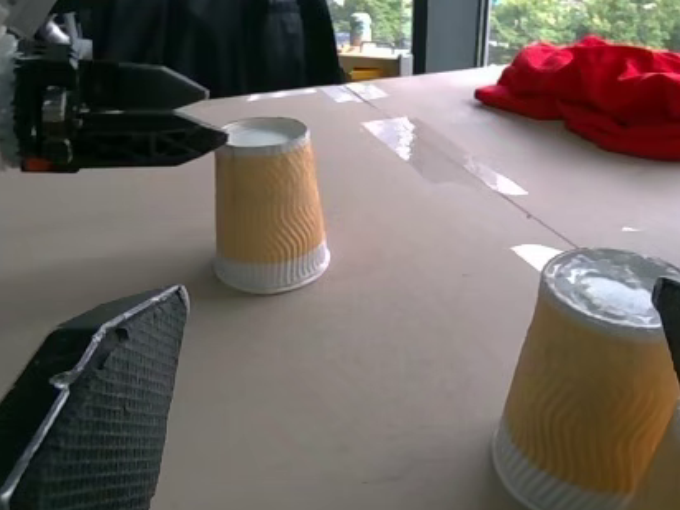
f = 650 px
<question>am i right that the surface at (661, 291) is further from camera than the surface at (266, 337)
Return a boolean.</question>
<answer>false</answer>
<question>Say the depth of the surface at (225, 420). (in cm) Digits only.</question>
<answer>28.0</answer>
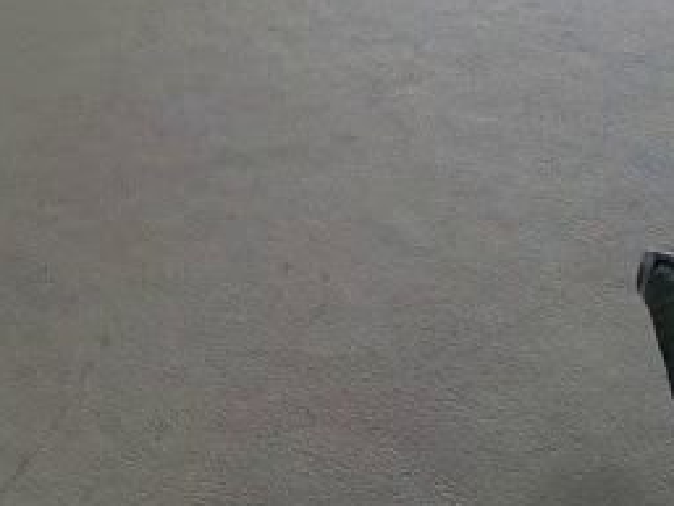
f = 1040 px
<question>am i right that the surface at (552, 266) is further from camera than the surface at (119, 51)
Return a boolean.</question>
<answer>false</answer>
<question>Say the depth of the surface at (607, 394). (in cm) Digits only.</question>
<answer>11.6</answer>
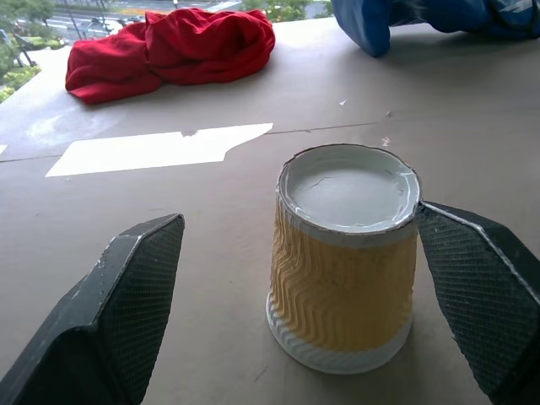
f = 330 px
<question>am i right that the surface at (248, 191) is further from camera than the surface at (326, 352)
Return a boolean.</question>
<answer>true</answer>
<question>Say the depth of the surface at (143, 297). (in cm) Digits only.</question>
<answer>7.2</answer>
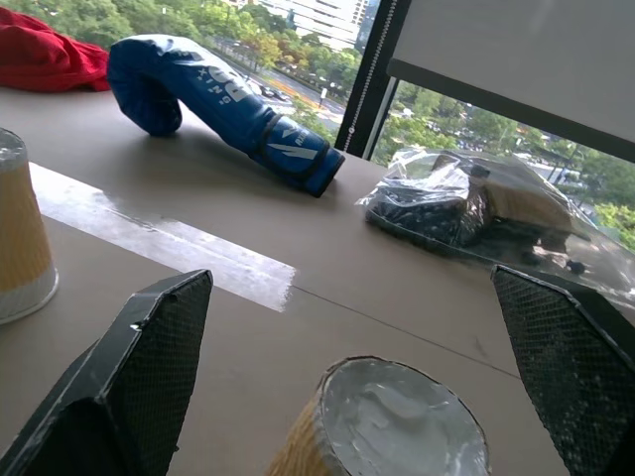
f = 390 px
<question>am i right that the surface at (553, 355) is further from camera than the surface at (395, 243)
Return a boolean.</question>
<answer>false</answer>
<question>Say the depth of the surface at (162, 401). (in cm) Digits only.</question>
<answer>7.1</answer>
